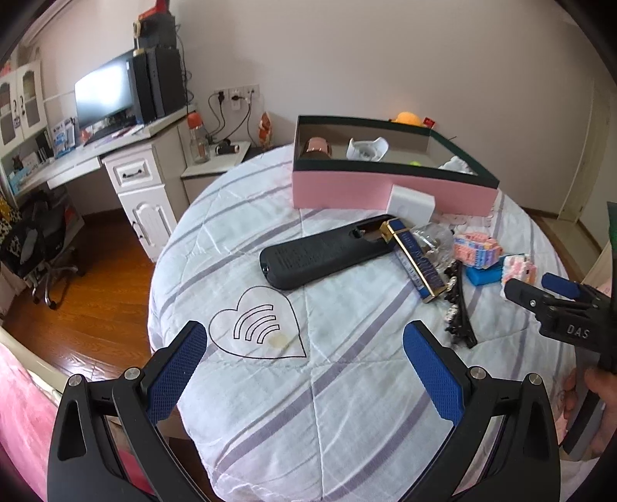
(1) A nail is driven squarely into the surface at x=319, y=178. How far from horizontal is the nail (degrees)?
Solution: 4 deg
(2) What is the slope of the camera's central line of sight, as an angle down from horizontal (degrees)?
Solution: 44 deg
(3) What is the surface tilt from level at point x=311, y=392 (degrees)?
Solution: 0 deg
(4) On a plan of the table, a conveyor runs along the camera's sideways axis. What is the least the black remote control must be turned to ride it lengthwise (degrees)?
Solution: 24 deg
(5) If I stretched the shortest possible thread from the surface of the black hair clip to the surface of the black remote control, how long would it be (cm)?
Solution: 5.4 centimetres
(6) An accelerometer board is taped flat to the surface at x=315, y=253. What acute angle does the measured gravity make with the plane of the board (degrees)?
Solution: 87 deg
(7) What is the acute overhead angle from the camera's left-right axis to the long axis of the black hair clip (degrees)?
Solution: 81 deg
